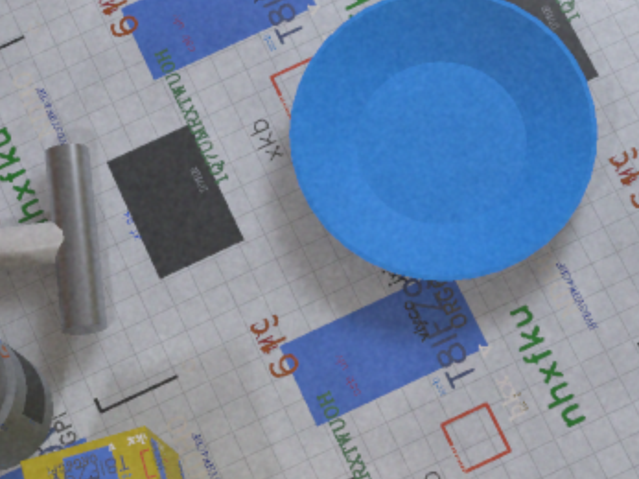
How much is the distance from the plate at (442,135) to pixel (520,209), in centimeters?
Close to 6.5 cm.
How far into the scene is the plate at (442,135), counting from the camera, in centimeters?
It's about 88.6 cm away.
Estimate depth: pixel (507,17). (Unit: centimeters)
Estimated at 88.5 cm.
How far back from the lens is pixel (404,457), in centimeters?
Maybe 84.3 cm.
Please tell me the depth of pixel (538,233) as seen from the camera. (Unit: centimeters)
The camera is 85.2 cm from pixel (538,233).
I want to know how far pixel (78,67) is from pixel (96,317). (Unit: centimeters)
roughly 16.5 cm
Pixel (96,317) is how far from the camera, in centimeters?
84.6 cm or so.
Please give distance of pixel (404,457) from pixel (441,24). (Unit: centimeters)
Straight line: 26.0 cm.
